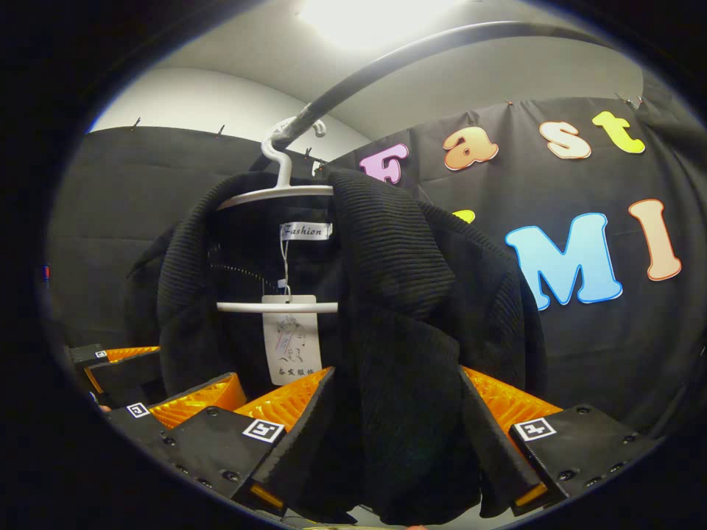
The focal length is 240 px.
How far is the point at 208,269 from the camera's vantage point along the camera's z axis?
0.15 meters

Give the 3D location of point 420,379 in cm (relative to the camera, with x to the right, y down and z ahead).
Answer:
(3.3, 7.0, 10.8)

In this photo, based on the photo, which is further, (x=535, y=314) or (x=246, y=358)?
(x=246, y=358)

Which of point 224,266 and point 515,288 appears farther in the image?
point 224,266

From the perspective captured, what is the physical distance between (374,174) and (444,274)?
1015 mm

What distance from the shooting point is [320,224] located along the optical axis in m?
0.19

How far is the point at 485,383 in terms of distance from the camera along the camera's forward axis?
97mm

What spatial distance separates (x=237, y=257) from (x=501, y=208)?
741mm

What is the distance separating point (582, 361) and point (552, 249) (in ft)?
1.29

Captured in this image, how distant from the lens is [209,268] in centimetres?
15.5

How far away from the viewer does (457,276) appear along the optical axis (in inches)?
5.39

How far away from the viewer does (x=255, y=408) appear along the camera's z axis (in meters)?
0.08

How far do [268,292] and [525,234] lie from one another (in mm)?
696

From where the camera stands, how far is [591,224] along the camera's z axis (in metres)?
0.41

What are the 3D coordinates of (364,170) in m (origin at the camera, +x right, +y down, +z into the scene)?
(0.035, -0.523, 1.070)

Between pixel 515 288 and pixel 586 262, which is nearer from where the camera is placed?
pixel 515 288

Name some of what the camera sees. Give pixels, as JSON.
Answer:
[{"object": "rail", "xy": [395, 55]}]

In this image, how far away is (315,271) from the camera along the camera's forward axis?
19.3cm
